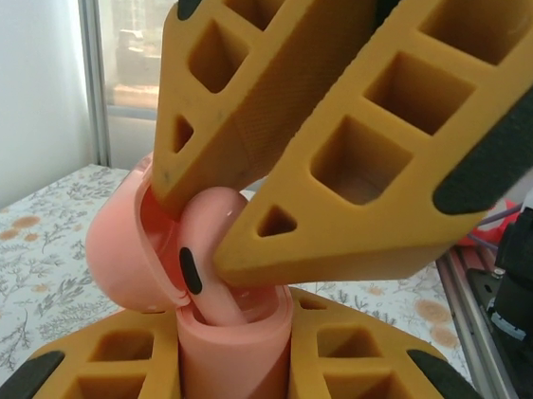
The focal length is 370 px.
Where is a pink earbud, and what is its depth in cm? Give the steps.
Position in the image: (208, 216)
Edges: (212, 188), (212, 324)
Size in pixels = 324 - 188 = 136 px
Real size ≈ 2.4 cm
Depth = focal length × real size / size in pixels = 370 × 2.4 / 136 = 6.5 cm
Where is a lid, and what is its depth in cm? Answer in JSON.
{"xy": [132, 237], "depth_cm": 6.5}
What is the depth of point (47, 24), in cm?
72.9
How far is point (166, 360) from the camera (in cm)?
6.5
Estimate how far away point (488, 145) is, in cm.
4.5
